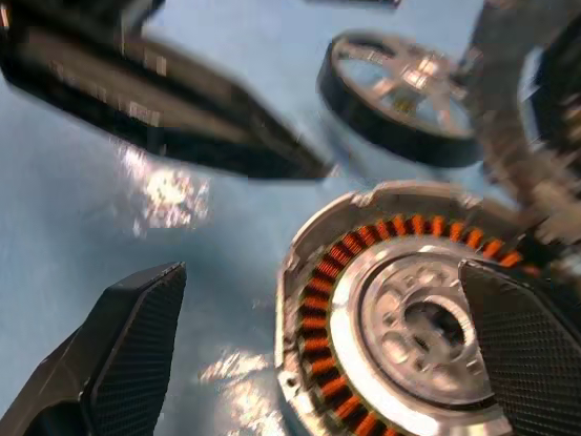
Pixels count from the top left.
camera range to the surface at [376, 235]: 14 centimetres
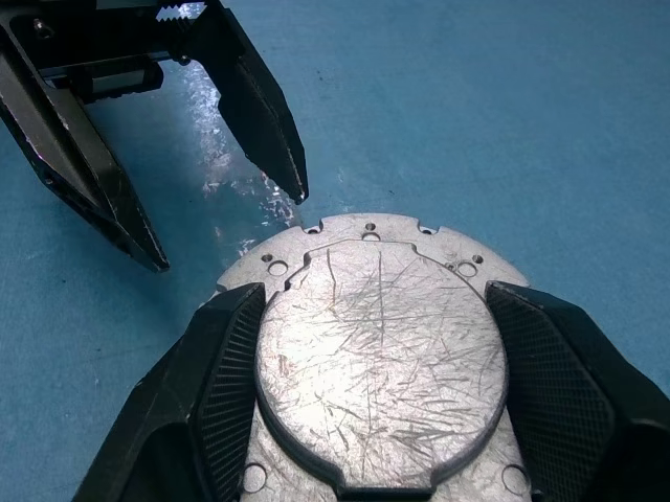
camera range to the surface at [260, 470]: 8 centimetres
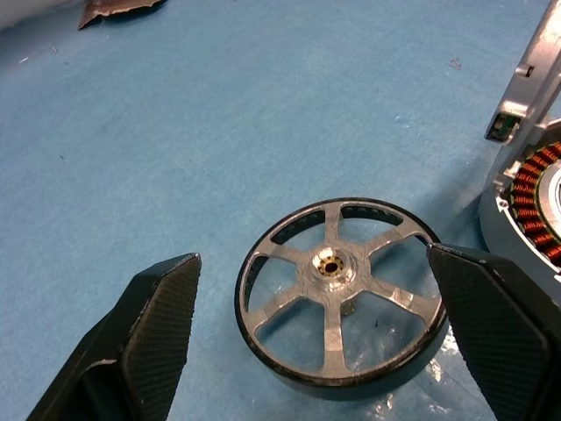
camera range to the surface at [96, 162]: 23 centimetres
